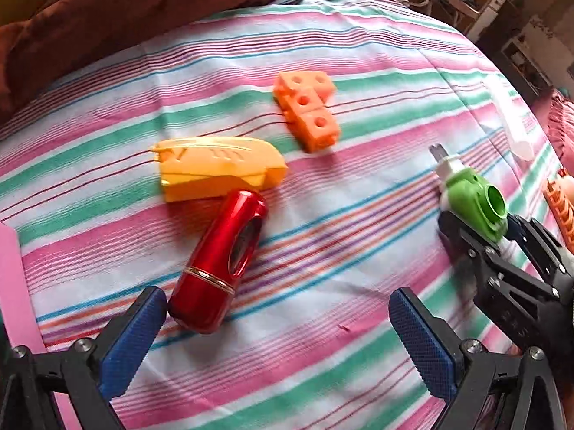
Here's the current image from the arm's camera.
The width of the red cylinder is 2.5cm.
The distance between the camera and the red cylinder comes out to 11.0cm.
